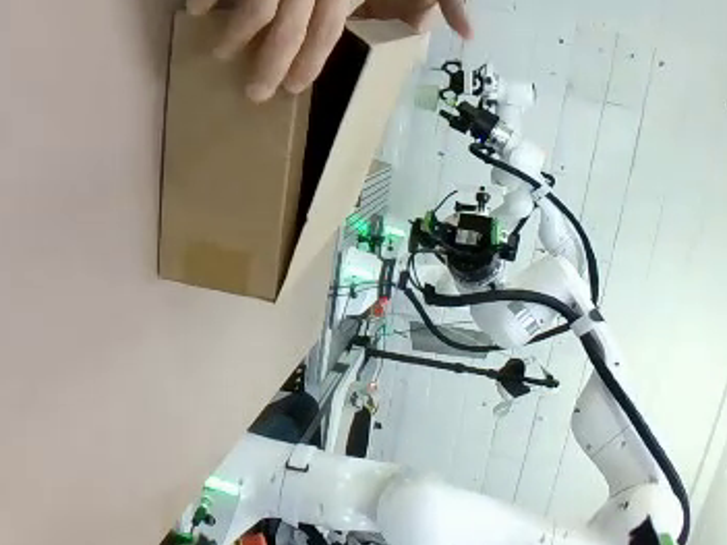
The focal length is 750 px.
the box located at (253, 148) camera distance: 449 millimetres
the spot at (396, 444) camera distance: 3777 millimetres
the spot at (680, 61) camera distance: 3120 millimetres
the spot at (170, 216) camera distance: 481 millimetres
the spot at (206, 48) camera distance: 438 millimetres
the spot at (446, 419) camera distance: 3699 millimetres
